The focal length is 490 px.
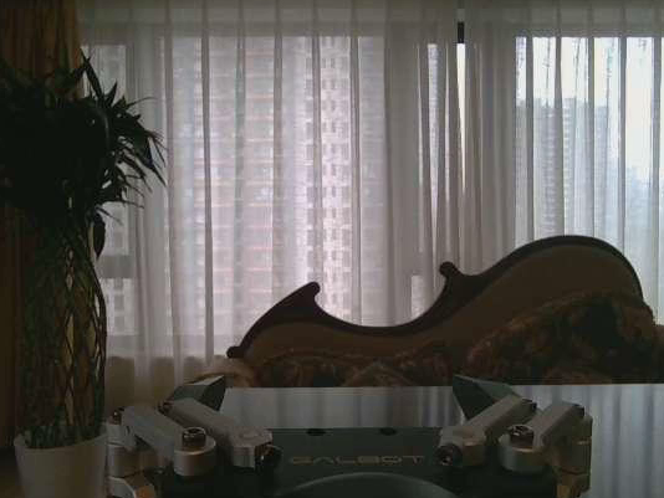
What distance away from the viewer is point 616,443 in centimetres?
49.1

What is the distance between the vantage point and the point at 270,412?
58.1 centimetres

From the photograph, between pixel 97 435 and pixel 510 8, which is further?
pixel 510 8

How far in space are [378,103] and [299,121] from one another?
1.374 feet

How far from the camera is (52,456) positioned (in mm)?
1604

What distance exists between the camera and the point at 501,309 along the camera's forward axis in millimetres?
1924

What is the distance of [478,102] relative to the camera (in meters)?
2.619

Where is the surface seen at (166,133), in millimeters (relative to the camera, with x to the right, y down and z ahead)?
(-844, -585, 2485)

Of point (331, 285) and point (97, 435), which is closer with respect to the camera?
point (97, 435)

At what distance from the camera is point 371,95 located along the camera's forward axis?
256.3cm

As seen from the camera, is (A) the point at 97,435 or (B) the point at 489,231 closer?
(A) the point at 97,435

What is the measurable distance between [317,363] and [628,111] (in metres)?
2.183

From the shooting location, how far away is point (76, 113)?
5.328 feet

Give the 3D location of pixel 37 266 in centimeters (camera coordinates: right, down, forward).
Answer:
(-107.6, 6.3, 174.4)

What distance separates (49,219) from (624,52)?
2862mm

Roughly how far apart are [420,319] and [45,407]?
1456 millimetres

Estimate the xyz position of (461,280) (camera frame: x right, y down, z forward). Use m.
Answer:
(0.521, 0.127, 1.986)

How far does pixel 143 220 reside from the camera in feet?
8.194

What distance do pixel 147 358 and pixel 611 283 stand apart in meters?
2.167

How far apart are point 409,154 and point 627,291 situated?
1.181m

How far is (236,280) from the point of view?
2500 mm
